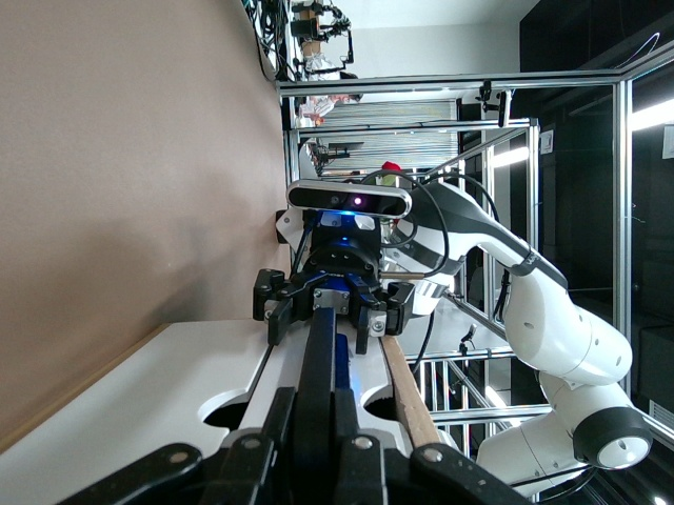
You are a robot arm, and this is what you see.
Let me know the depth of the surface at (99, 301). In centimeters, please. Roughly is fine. 28 cm
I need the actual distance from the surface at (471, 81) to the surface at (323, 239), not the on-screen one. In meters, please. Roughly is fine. 1.22 m
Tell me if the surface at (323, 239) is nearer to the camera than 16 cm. no
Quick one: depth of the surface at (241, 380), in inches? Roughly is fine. 10 in
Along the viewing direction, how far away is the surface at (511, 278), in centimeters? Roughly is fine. 57 cm
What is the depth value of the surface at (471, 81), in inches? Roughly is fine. 53 in
